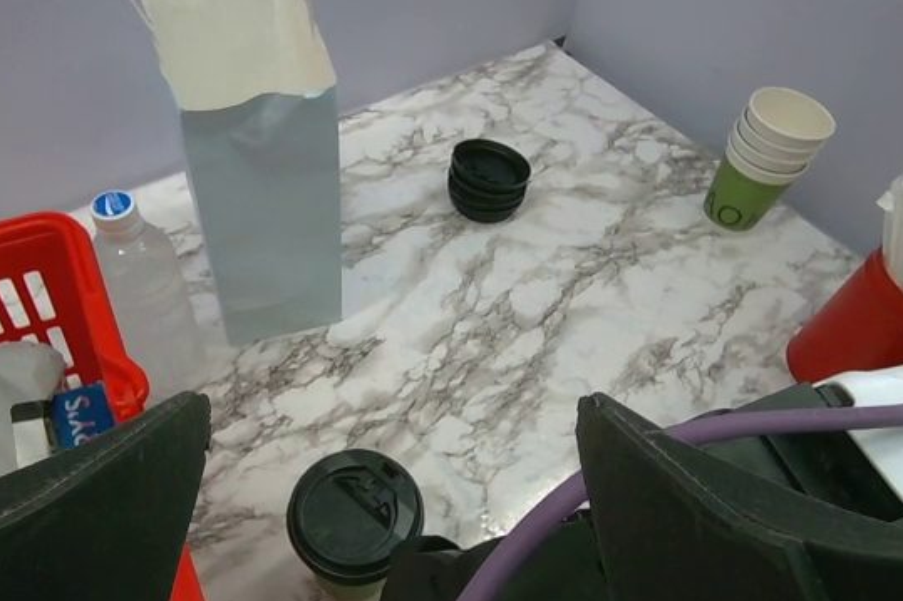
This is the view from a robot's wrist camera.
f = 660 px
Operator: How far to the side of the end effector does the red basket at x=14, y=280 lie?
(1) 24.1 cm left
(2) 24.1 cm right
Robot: 1
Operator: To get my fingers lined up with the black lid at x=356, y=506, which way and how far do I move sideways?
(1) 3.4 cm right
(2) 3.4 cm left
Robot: 2
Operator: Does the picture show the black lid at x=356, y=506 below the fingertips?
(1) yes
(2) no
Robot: 1
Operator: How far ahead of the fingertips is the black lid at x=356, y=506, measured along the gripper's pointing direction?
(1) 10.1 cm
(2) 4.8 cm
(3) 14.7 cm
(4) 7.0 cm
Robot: 1
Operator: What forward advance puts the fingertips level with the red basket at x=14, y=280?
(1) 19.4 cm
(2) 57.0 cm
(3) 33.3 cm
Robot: 1
